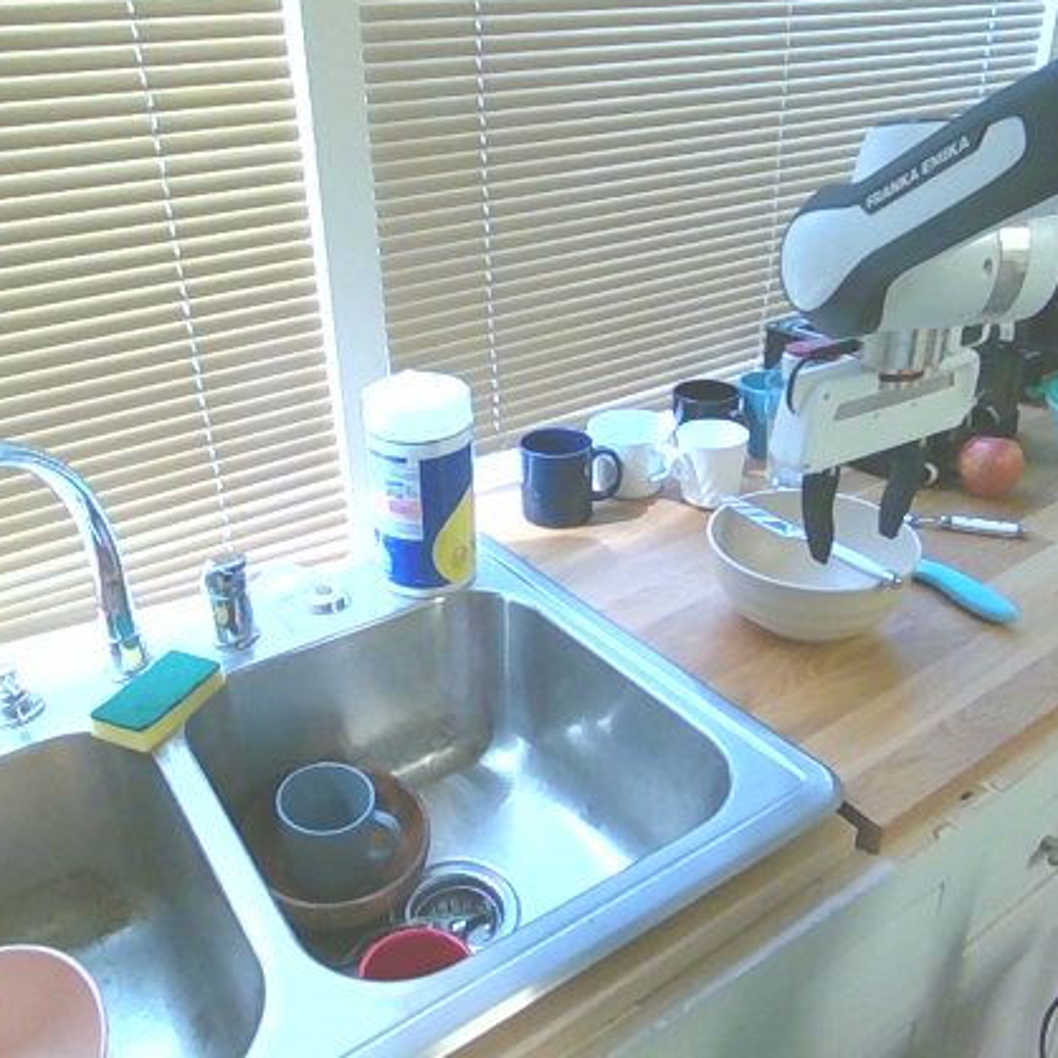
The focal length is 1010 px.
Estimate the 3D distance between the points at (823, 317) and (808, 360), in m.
0.109
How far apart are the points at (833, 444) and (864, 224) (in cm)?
22.6
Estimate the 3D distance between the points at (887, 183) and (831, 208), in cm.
5.0
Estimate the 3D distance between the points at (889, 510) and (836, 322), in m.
0.298
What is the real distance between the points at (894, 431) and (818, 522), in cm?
9.4
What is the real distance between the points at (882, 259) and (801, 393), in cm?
18.1
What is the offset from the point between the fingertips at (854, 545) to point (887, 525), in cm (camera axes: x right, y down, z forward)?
3.4, -1.6, 1.4
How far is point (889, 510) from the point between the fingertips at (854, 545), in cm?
4.6
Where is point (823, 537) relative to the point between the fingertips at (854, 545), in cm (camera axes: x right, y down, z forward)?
-4.1, -1.0, -4.2
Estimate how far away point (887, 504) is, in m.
0.874
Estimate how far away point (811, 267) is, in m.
0.640
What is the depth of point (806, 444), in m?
0.762
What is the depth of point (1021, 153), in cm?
49.1
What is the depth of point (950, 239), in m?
0.546
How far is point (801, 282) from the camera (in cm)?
65.0
